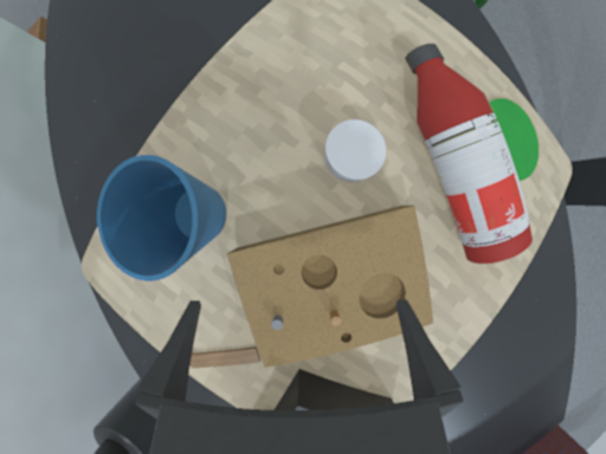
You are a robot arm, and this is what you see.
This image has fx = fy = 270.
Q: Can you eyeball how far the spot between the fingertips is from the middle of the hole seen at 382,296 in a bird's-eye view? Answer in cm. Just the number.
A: 6.2
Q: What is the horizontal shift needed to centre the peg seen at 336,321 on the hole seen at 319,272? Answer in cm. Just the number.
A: 3.3
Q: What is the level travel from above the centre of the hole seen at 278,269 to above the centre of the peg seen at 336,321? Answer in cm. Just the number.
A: 5.1
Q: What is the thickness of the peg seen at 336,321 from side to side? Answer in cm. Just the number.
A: 0.7
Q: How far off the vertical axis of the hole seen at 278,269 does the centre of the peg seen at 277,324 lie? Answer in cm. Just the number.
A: 3.8
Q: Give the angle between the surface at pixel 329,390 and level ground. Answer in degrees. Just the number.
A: 90
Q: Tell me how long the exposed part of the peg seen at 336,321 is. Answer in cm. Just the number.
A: 1.4
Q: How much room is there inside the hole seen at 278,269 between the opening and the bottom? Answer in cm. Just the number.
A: 0.3
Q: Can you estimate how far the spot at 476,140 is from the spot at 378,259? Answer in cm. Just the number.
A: 10.8
